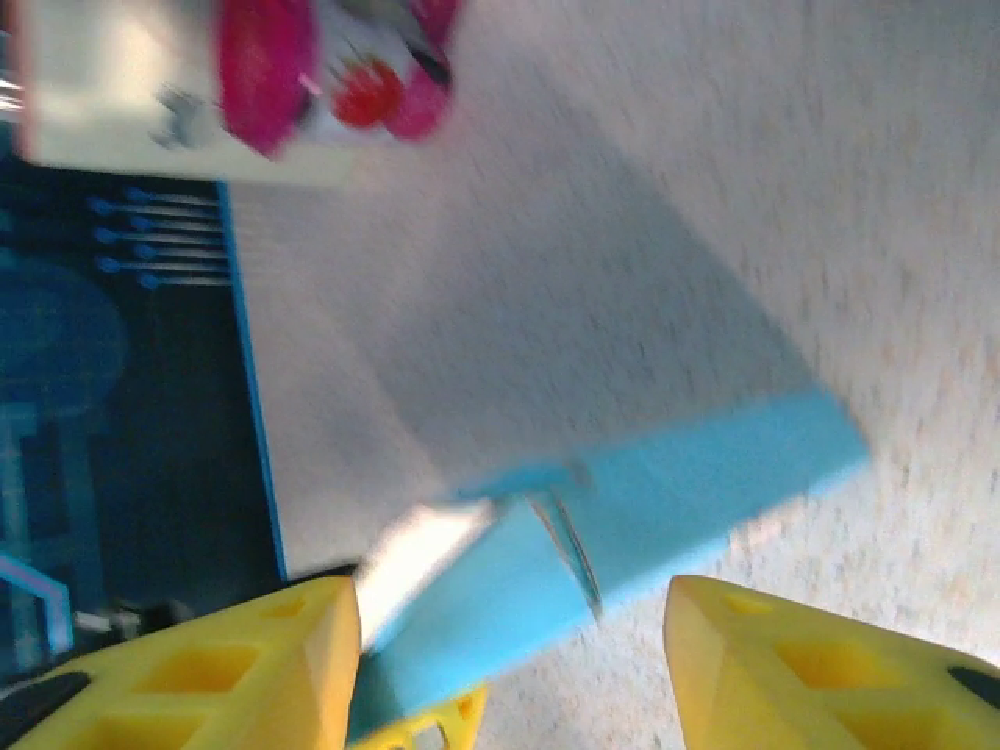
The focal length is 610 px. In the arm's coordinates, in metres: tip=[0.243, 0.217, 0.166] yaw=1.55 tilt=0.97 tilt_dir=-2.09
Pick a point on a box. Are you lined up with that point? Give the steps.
Box: pixel (657, 508)
Going straight down, the gripper lands at: (908, 473)
Error right in the image ≈ -0.014 m
Error up in the image ≈ 0.004 m
Image right, in the arm's axes = (cos(yaw), sin(yaw)) = (cos(1.55), sin(1.55)) = (0.021, 1.000)
Image up, in the arm's axes = (-sin(yaw), cos(yaw)) = (-1.000, 0.021)
Move = error right * image right + error up * image up = -0.014 * (0.021, 1.000) + 0.004 * (-1.000, 0.021) = (-0.004, -0.014) m
New position = tip + move = (0.243, 0.217) + (-0.004, -0.014) = (0.239, 0.203) m
Distance to move = sqrt((-0.004)^2 + (-0.014)^2) = 0.015 m
Lined up (within 0.02 m)? 0.015 < 0.02, so yes
